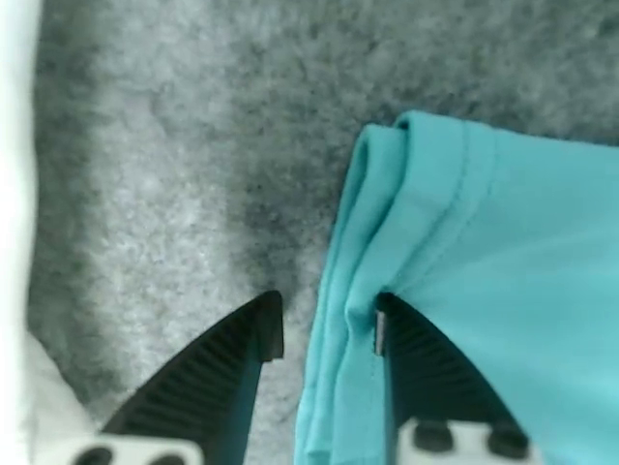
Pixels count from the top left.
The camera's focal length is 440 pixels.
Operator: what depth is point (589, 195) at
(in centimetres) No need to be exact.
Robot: 11cm
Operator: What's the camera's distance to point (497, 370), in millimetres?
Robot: 130mm
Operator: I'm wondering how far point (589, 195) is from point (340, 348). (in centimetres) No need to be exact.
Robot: 8cm
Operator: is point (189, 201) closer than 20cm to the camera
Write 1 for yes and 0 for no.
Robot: 1
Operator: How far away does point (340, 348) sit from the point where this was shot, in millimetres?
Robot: 129mm
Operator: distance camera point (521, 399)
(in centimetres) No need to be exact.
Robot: 13cm
